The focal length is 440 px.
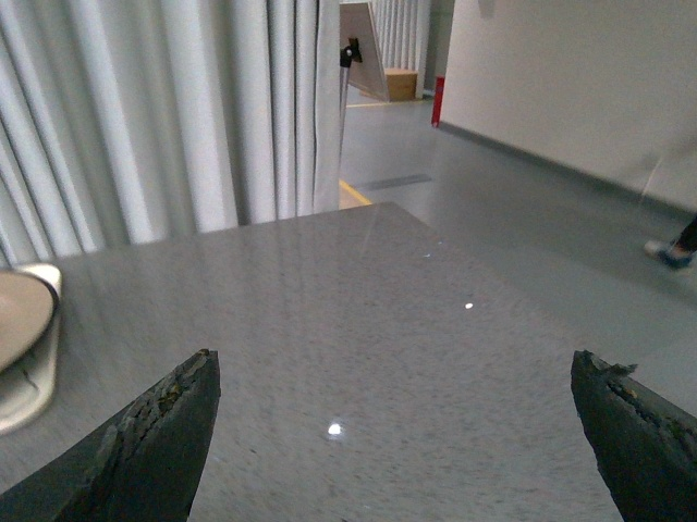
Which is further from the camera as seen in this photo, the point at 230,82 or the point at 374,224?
the point at 374,224

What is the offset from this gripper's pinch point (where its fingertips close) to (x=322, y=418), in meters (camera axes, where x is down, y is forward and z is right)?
(0.108, 0.272, -0.030)

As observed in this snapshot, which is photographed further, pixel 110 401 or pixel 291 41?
pixel 291 41

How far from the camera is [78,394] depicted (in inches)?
15.00

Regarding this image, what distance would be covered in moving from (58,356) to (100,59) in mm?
341

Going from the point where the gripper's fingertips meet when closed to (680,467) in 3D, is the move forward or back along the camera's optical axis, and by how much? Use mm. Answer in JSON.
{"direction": "back", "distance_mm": 30}

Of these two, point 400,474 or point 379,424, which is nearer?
point 400,474

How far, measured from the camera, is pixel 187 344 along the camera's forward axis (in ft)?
1.47

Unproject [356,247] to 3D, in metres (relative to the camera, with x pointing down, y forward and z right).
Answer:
(-0.029, 0.655, 0.012)

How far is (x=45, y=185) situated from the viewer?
53.5cm

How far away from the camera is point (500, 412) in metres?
0.39

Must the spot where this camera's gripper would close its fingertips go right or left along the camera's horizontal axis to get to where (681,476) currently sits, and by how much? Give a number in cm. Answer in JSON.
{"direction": "right", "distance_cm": 4.7}

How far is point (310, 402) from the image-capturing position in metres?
0.39

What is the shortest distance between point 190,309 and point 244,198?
248 mm

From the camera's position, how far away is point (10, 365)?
40.4 centimetres

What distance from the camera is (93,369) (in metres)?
0.41

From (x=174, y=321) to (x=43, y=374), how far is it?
0.13m

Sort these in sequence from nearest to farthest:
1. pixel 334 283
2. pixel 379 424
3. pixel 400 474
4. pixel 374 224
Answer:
pixel 400 474
pixel 379 424
pixel 334 283
pixel 374 224

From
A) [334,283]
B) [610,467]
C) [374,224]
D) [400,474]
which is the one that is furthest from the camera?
[374,224]

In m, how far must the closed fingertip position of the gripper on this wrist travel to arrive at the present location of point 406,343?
0.37

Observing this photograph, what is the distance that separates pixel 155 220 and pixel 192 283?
14.8 cm

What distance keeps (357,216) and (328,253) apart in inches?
5.72

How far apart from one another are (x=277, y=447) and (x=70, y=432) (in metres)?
0.17

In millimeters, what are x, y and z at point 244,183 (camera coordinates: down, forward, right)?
(-130, 676, -162)

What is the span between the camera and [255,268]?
0.59 meters

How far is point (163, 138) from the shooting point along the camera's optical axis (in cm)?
60.6

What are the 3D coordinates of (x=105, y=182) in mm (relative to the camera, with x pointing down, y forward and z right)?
(-115, 589, -333)
